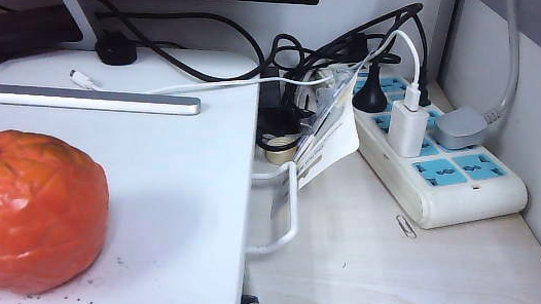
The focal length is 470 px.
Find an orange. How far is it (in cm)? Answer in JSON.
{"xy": [33, 211], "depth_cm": 19.9}
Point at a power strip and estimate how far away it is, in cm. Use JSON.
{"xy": [434, 156], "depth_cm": 41.2}
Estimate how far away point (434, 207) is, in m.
0.37
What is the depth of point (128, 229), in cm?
27.3
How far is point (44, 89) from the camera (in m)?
0.41
